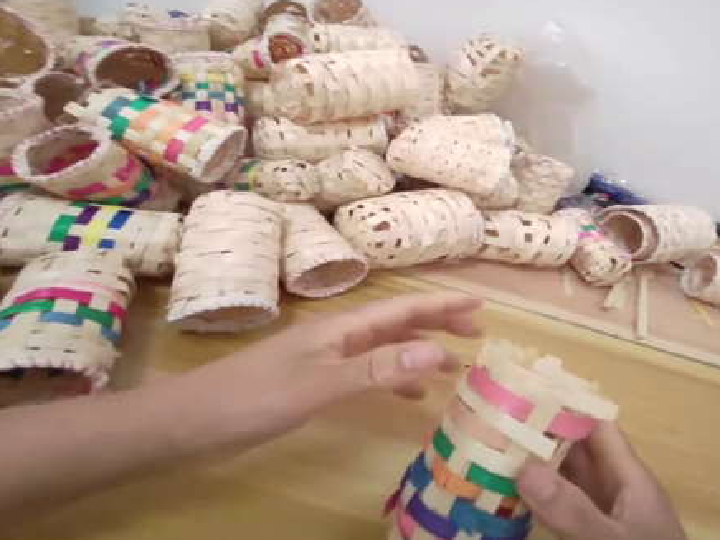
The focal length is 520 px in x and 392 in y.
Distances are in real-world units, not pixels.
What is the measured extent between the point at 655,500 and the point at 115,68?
23.01 inches

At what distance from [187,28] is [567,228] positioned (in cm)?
45.4

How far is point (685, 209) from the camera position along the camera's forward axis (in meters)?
0.533

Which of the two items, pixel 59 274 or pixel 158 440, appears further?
pixel 59 274

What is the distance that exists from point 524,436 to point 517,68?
21.90 inches

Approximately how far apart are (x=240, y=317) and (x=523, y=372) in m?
0.217

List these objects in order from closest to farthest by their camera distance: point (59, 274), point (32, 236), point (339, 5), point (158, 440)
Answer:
point (158, 440) → point (59, 274) → point (32, 236) → point (339, 5)

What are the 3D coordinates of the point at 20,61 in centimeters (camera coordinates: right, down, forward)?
(-31.0, -25.7, 51.1)

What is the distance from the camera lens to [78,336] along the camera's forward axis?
31.1 cm

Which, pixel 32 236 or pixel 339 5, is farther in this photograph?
pixel 339 5

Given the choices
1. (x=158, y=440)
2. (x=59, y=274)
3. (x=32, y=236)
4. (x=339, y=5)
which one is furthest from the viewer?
(x=339, y=5)

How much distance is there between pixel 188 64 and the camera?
1.479ft

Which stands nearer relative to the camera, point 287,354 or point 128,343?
point 287,354

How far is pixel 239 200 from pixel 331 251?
0.081 meters

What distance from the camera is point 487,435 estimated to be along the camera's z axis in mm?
235

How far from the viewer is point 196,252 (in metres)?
0.362

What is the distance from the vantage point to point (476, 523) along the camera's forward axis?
0.234 m

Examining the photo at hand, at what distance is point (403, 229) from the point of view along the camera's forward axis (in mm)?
424

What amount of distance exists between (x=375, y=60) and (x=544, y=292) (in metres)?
0.334

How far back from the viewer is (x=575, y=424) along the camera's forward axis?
23.0cm

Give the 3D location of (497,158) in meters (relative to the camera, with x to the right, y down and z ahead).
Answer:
(0.122, -0.130, 0.439)

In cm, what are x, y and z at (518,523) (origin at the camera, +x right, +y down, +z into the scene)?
(6.8, 13.6, 24.0)

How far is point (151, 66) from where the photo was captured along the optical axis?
49.3 cm
